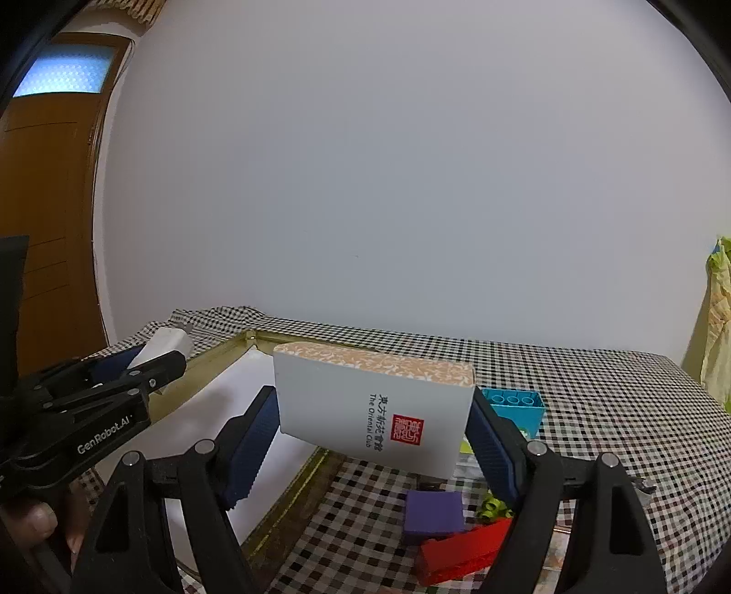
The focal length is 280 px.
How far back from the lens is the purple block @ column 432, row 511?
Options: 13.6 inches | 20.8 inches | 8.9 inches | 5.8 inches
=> 5.8 inches
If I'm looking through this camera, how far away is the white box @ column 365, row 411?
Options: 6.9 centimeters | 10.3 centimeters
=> 10.3 centimeters
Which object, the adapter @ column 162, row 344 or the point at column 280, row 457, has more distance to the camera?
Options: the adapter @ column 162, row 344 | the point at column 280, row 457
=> the point at column 280, row 457
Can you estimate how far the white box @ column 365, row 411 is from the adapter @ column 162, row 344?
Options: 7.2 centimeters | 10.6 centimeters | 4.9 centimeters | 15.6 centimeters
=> 15.6 centimeters
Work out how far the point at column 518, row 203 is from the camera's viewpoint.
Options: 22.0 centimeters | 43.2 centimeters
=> 43.2 centimeters
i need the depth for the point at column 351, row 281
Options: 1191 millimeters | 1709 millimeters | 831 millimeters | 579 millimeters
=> 579 millimeters
